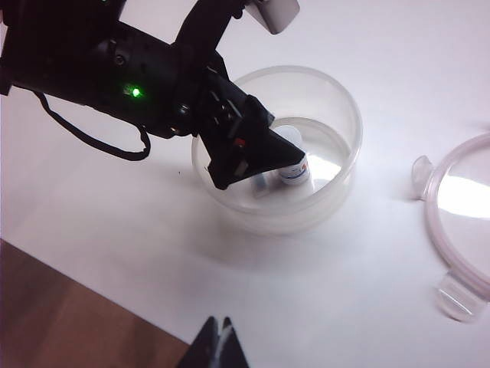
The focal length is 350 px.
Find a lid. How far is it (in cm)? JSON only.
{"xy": [455, 188], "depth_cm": 31.5}
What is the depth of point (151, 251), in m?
0.376
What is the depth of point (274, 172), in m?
0.375
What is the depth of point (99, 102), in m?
0.210
